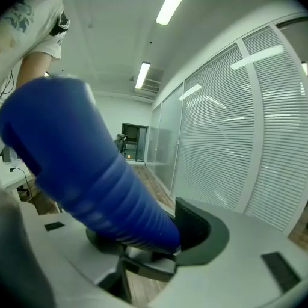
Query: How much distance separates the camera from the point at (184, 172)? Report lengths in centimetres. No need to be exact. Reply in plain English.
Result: About 160 centimetres from the camera.
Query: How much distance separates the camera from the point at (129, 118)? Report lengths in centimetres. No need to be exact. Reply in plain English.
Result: About 421 centimetres from the camera.
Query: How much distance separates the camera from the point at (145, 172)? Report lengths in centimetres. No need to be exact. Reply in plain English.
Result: About 349 centimetres from the camera.
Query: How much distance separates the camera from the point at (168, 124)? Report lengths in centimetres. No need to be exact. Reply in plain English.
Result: About 237 centimetres from the camera.
